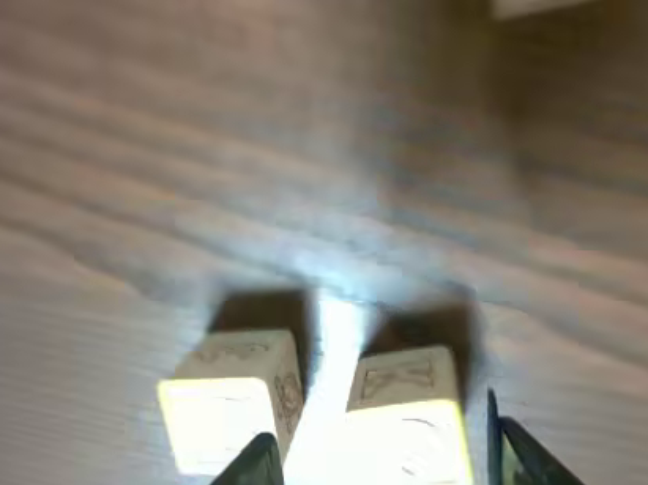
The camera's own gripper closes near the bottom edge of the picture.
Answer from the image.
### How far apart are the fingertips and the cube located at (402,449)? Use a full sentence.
Measured from the fingertips, the cube located at (402,449) is 4 cm away.

